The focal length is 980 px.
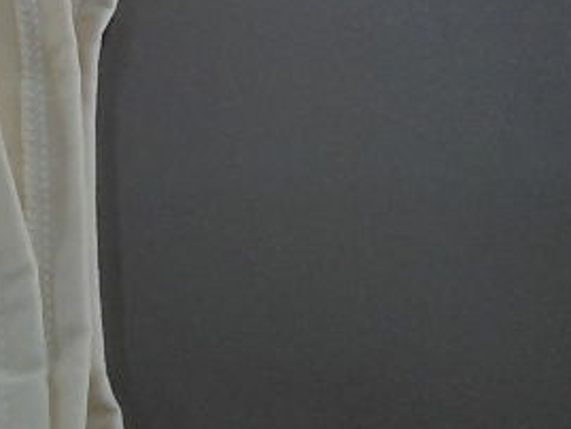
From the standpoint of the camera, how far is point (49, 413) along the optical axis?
0.890 ft

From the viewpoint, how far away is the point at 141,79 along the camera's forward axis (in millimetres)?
296

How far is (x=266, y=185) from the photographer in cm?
28.8

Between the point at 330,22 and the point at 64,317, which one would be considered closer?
the point at 64,317

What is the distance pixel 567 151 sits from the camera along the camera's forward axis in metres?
0.290

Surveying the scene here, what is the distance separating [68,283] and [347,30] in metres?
0.112

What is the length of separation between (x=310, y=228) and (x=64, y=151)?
0.076 meters

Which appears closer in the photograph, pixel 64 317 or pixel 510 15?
pixel 64 317

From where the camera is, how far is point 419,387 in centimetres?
27.5

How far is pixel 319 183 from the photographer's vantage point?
288mm

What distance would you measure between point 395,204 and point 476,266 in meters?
0.027

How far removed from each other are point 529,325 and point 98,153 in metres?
0.130

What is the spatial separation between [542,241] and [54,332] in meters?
0.138

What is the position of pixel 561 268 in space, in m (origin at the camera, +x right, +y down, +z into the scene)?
(0.074, 0.014, 0.282)

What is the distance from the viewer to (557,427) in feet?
0.895

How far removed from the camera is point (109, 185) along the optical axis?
0.947ft

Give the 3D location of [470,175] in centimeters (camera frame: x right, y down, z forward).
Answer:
(5.2, -1.2, 28.9)

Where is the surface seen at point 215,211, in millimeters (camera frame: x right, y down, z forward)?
(-20, -1, 287)

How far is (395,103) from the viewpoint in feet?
0.964

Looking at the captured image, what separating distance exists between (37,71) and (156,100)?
1.51 inches
